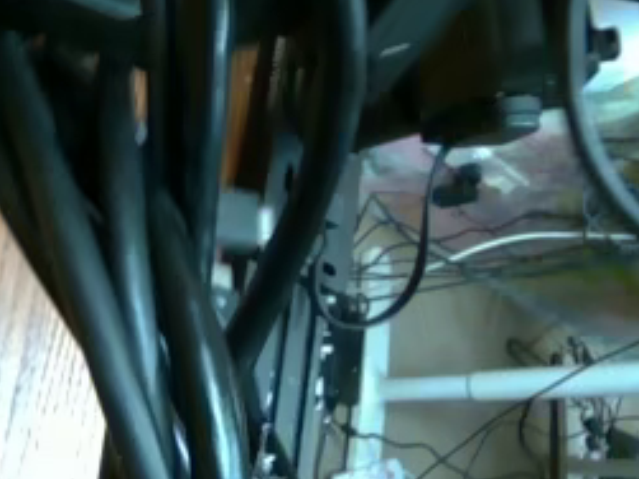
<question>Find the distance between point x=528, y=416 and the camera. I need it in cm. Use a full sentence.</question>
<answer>From the lens, point x=528, y=416 is about 221.7 cm away.</answer>
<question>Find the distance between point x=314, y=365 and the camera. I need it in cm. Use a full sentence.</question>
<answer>From the lens, point x=314, y=365 is about 41.9 cm away.</answer>
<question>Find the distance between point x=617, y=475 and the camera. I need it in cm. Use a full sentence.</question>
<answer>From the lens, point x=617, y=475 is about 228.3 cm away.</answer>
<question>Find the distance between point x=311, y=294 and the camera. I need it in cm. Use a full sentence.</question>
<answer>From the lens, point x=311, y=294 is about 41.7 cm away.</answer>
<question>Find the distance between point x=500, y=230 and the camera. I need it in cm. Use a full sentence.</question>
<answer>From the lens, point x=500, y=230 is about 182.6 cm away.</answer>
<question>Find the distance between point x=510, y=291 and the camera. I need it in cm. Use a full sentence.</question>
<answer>From the lens, point x=510, y=291 is about 224.9 cm away.</answer>
